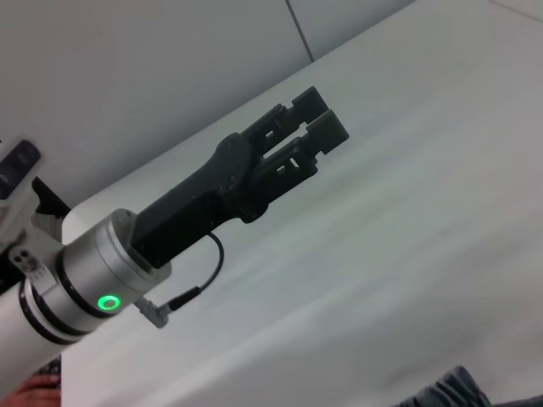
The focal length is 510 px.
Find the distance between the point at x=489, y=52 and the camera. 20.8 in.
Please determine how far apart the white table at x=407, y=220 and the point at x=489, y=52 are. 8.9 in.
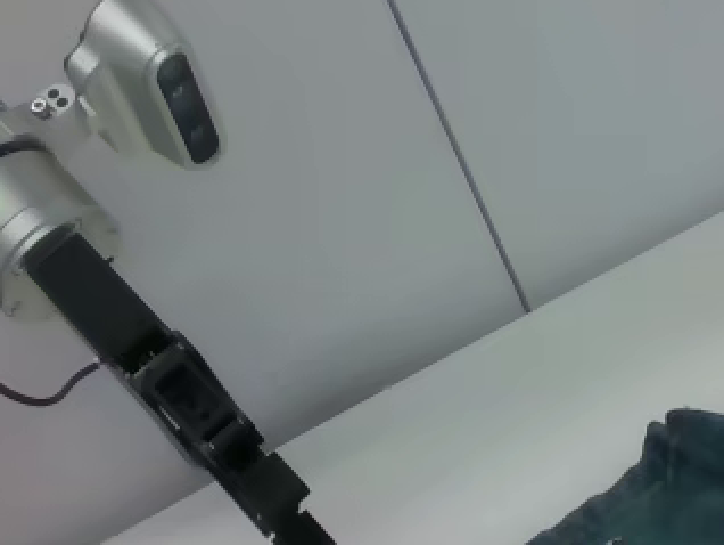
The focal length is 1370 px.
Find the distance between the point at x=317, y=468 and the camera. 31.3 in.
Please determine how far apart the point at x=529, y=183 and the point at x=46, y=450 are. 13.5 in.
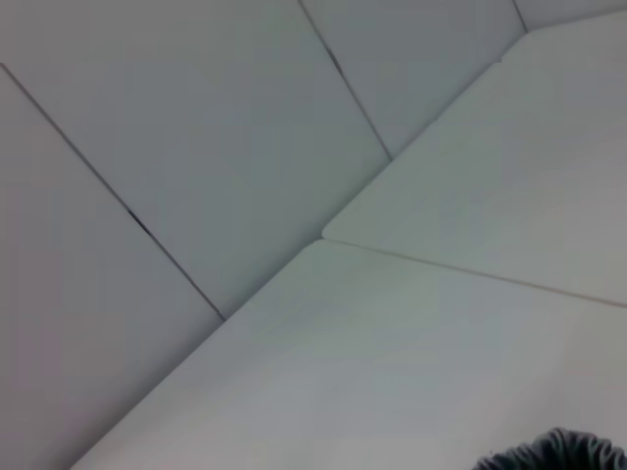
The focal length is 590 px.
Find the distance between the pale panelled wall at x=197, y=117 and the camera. 33.0 in.
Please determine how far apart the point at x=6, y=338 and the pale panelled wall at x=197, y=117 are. 15.0 in.
